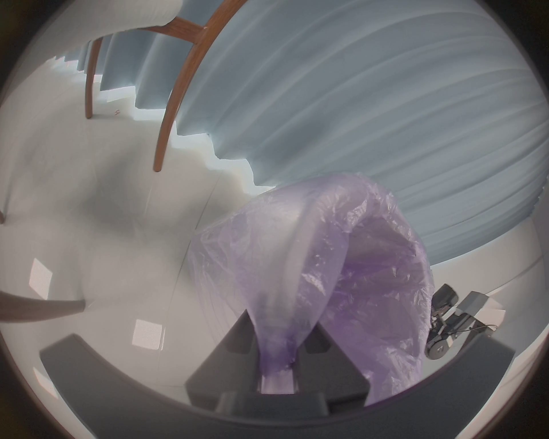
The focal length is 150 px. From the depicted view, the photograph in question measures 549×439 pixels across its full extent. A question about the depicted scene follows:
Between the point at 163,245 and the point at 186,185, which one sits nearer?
the point at 163,245

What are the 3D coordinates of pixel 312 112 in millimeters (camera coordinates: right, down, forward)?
(121, -354, 411)

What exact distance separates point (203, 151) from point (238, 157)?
0.469 ft

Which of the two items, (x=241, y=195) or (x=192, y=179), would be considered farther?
(x=241, y=195)

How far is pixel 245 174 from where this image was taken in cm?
62.2

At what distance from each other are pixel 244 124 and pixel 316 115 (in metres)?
0.230

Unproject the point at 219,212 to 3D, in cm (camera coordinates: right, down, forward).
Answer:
(-19.4, -2.9, 49.8)

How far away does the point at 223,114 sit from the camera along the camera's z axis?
40.8 cm

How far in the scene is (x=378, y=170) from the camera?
0.469 meters

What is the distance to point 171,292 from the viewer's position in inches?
11.97

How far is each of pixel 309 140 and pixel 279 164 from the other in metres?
0.139

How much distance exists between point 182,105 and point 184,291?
1.742 feet

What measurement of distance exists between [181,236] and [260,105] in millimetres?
420

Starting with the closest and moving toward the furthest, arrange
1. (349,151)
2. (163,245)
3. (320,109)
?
(163,245) < (320,109) < (349,151)

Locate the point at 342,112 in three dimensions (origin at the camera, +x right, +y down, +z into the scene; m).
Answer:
(0.199, -0.322, 0.356)

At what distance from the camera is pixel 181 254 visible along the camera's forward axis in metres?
0.353

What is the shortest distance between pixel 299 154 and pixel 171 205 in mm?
432

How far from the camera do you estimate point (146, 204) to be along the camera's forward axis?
0.320 meters

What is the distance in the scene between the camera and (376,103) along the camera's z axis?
294 millimetres

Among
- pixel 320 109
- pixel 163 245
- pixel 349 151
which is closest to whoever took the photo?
pixel 163 245

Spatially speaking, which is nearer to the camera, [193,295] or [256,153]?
[193,295]

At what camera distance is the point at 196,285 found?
35.7 cm

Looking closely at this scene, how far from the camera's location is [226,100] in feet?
1.255
